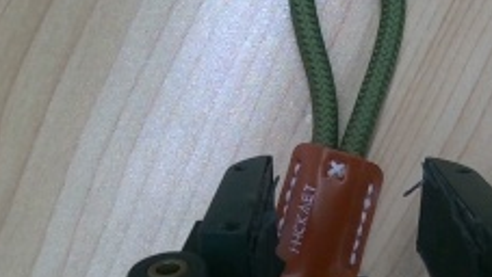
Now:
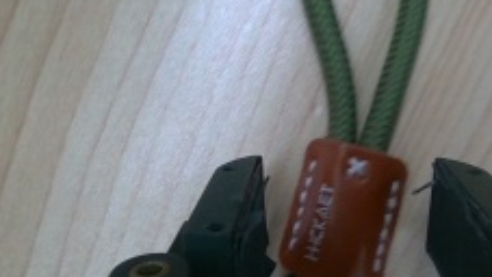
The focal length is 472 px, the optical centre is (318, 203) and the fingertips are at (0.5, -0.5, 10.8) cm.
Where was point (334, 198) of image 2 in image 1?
[316, 196]
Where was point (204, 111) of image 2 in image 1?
[206, 116]
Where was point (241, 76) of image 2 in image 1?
[240, 86]
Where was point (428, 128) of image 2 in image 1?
[405, 136]
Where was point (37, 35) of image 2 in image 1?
[59, 46]
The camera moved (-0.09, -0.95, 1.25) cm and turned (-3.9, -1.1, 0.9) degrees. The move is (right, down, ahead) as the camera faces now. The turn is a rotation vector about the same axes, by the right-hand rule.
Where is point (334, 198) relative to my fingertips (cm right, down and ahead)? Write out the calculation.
Same point in image 1: (316, 196)
Lens distortion: small
Without the rotation = (316, 196) rotated by (3.9, 1.1, -0.9) degrees = (325, 164)
Parallax in y = 164 - 198 = -34 px
Pixels from centre = 164 - 203 = -39 px
Depth = (focal length * move down - pixels from centre * move ahead) / parallax = (472 * (-0.95) - (-39) * 1.25) / (-34) = (-448.4 - (-48.75)) / (-34) = -399.65 / (-34) = 11.8 cm
Right of the camera = (x - centre x) * depth / focal length = (334 - 318) * 11.8 / 472 = 0.4 cm
Down from the camera = (y - centre y) * depth / focal length = (198 - 203) * 11.8 / 472 = -0.1 cm
From the fingertips = (right, down, depth) - fingertips = (0.4, -0.1, 11.8) - (0.5, -0.5, 10.8) = (-0.1, 0.4, 1.0) cm
Between the fingers? maybe
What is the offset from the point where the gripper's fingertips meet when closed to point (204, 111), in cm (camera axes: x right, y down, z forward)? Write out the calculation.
Same point in image 1: (206, 116)
Lens distortion: small
Without the rotation = (206, 116) rotated by (3.9, 1.1, -0.9) degrees = (212, 85)
Parallax in y = 85 - 111 = -26 px
Pixels from centre = 85 - 203 = -118 px
Depth = (focal length * move down - pixels from centre * move ahead) / parallax = (472 * (-0.95) - (-118) * 1.25) / (-26) = (-448.4 - (-147.5)) / (-26) = -300.9 / (-26) = 11.6 cm
Right of the camera = (x - centre x) * depth / focal length = (204 - 318) * 11.6 / 472 = -2.8 cm
Down from the camera = (y - centre y) * depth / focal length = (111 - 203) * 11.6 / 472 = -2.3 cm
From the fingertips = (right, down, depth) - fingertips = (-2.8, -2.3, 11.6) - (0.5, -0.5, 10.8) = (-3.3, -1.8, 0.8) cm
Between the fingers? maybe
